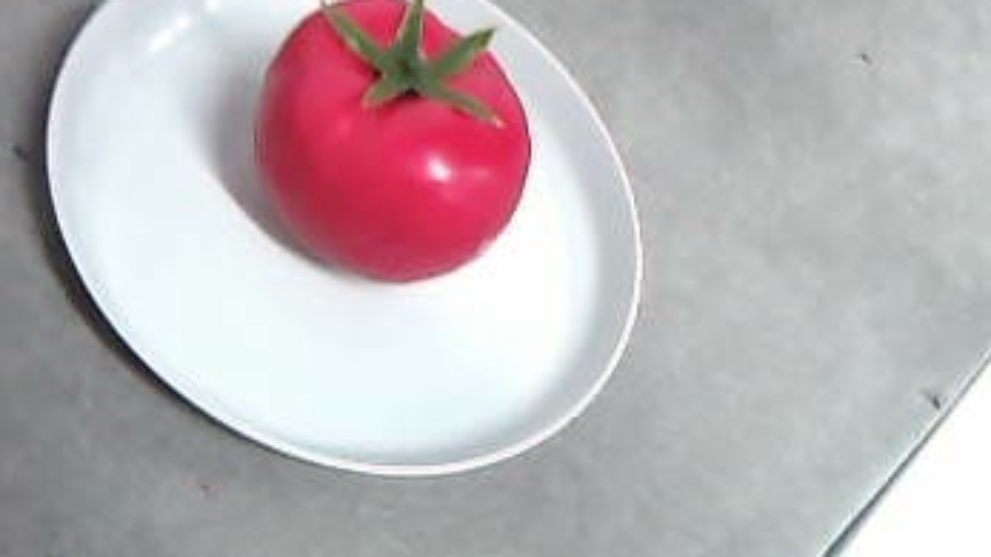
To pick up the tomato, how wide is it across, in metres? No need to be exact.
0.07

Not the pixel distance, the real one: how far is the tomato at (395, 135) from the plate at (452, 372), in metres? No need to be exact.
0.09

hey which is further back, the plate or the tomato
plate

